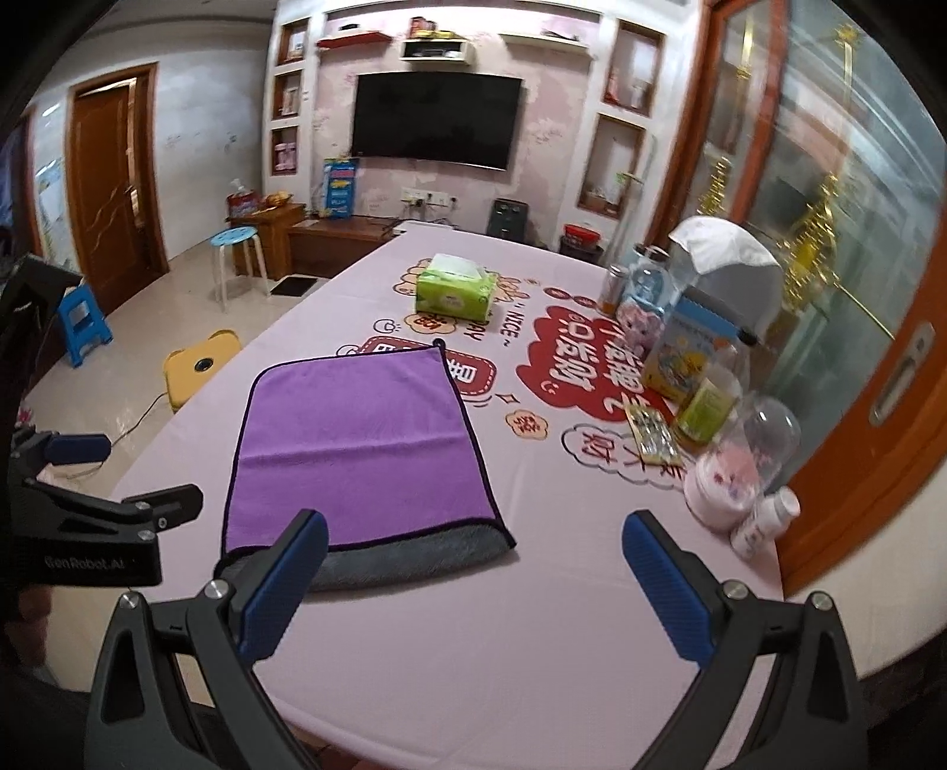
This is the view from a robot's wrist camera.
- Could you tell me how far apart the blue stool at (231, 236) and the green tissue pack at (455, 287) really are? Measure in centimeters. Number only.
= 199.3
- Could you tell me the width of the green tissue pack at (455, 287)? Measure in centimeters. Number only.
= 13.8
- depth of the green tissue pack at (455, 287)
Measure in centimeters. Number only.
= 60.6
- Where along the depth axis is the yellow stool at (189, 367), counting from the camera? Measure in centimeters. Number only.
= 86.7
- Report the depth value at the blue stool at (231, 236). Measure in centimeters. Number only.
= 166.7
